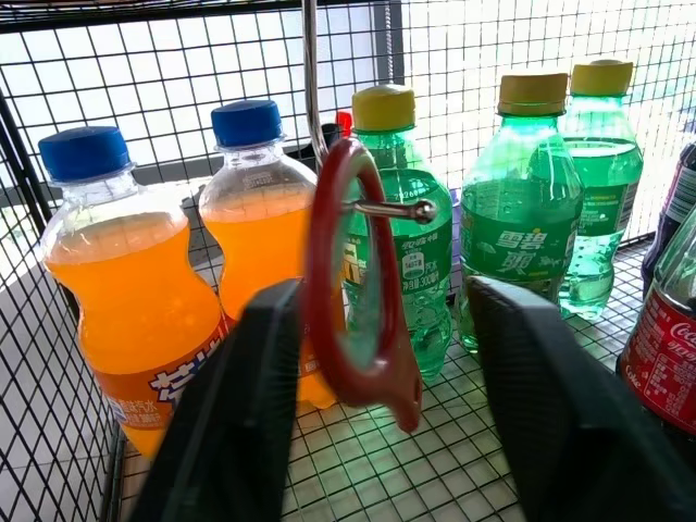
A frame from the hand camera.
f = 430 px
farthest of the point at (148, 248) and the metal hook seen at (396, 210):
The point at (148, 248)
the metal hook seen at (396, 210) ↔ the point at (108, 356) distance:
15.0 cm
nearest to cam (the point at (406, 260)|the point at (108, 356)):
The point at (108, 356)
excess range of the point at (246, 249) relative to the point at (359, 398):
10.9 cm
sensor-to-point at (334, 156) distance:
8.4 cm
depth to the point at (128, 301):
17.2 cm
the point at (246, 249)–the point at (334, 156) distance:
11.7 cm
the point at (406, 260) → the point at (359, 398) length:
13.9 cm
